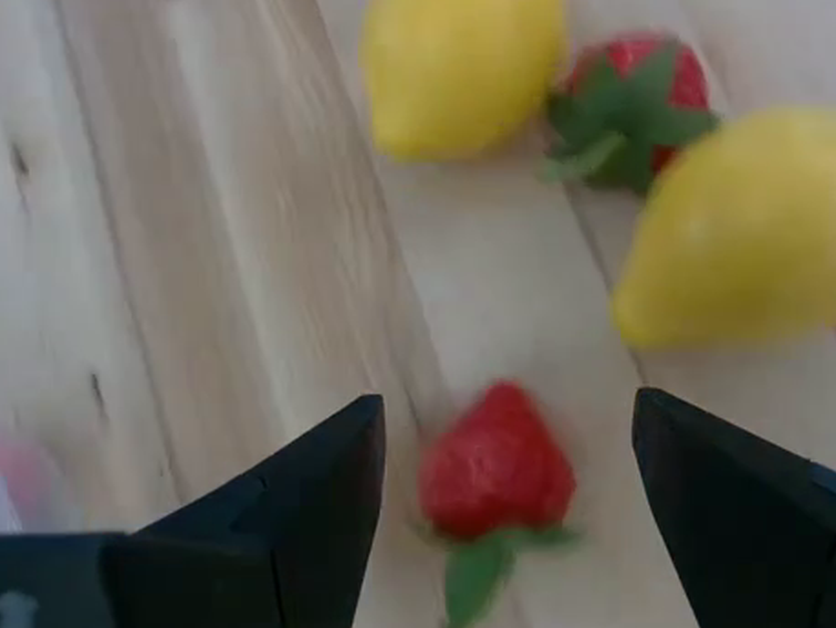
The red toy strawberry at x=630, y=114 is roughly 0.034m across.
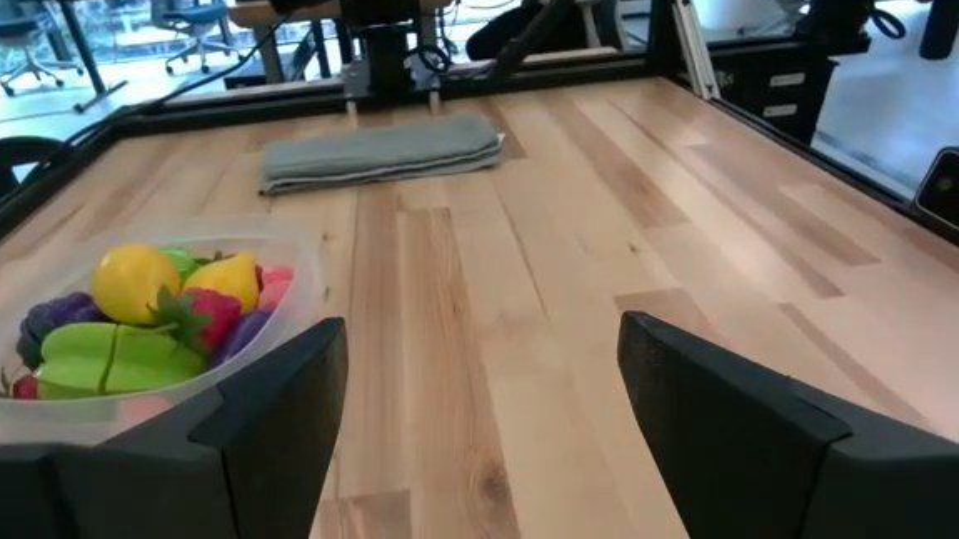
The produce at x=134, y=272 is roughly 0.042m across.
